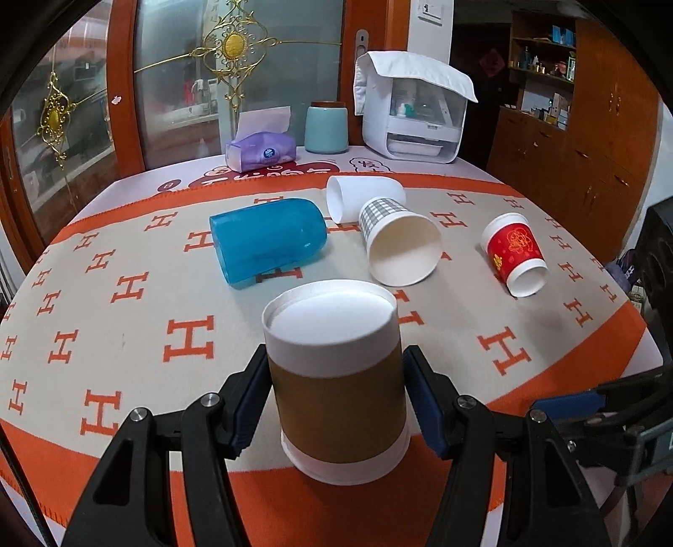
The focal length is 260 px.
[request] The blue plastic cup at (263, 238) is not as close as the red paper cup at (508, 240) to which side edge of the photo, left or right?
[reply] right
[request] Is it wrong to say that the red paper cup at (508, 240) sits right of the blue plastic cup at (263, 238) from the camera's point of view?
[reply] no
